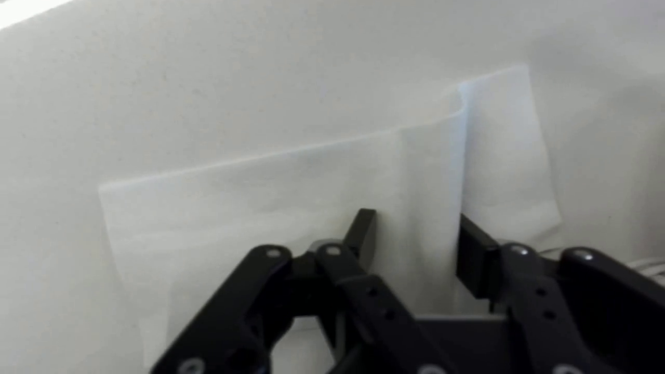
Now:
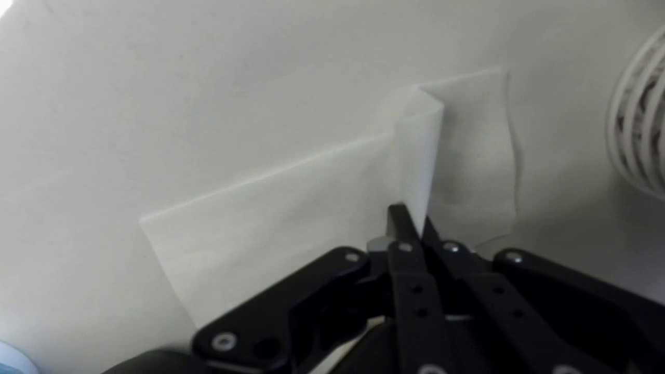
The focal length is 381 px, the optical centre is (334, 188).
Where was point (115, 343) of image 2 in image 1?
out of view
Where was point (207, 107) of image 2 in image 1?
[266, 206]
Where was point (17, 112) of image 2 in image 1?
[86, 151]
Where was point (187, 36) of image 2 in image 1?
[276, 142]
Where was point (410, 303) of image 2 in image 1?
on the gripper
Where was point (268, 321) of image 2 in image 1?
on the gripper
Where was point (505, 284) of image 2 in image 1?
on the gripper
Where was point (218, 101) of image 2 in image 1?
[279, 203]
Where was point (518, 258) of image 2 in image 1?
on the gripper
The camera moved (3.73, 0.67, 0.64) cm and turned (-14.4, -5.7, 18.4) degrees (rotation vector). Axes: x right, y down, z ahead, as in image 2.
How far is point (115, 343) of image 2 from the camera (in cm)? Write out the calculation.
Match in image 1: out of view, so can't triangulate
Estimated depth: about 20.3 cm
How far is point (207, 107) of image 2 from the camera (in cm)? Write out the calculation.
Match in image 1: (266, 206)
Lens distortion: small
With the camera's turn undone = (266, 206) rotated by (14.4, 5.7, -18.4) degrees = (297, 126)
Parallax in x = 297 - 207 = 90 px
Pixels from centre = 297 - 334 = -37 px
Depth = (focal length * move right - pixels from centre * move ahead) / parallax = (381 * 3.73 - (-37) * 0.64) / 90 = (1421.13 - (-23.68)) / 90 = 1444.81 / 90 = 16.1 cm
